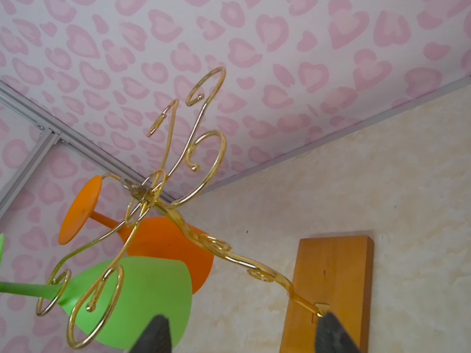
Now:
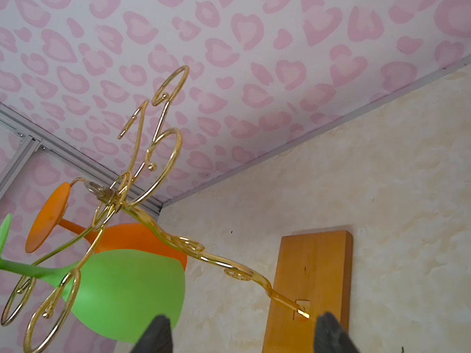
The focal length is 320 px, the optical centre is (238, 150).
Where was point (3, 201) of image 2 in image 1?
[22, 192]
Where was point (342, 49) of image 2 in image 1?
[367, 53]
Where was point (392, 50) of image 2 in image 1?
[418, 56]
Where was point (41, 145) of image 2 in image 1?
[60, 138]
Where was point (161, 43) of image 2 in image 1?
[184, 41]
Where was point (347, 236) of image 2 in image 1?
[368, 241]
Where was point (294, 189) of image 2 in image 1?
[312, 192]
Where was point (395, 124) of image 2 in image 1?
[418, 130]
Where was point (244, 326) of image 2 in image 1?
[260, 326]
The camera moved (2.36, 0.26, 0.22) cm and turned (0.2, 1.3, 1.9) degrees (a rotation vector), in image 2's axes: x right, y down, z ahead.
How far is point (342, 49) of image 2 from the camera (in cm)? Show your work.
Match in image 1: (367, 53)
Lens distortion: small, but non-square pixels can throw off triangulation
Depth by eye: about 53.8 cm
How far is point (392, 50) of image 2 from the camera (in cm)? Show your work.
Match in image 1: (418, 56)
Lens distortion: small, but non-square pixels can throw off triangulation
Depth by eye: about 52.3 cm
